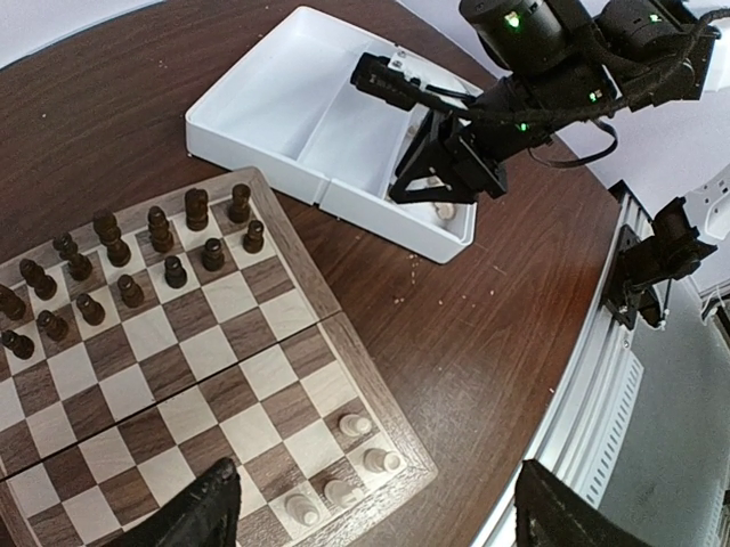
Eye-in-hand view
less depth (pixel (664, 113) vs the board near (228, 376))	board near (228, 376)
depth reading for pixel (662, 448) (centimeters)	39
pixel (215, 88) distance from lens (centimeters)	30
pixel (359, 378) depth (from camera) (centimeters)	26
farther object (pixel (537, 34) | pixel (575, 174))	pixel (575, 174)
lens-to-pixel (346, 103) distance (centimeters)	40
